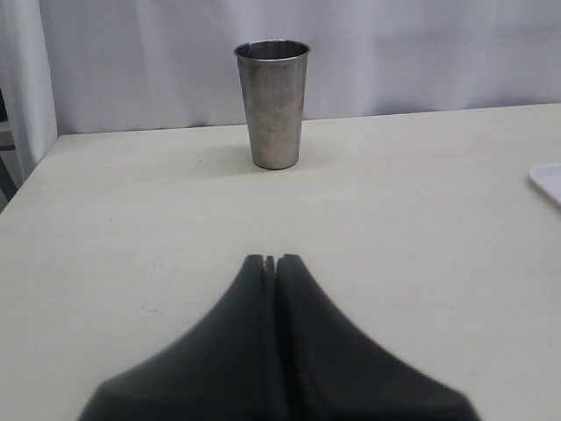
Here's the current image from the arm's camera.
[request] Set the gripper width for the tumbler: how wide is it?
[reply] 71 millimeters
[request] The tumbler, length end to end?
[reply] 159 millimeters
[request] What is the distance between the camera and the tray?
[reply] 504 millimeters
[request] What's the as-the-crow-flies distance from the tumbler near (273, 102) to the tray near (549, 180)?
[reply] 330 millimeters
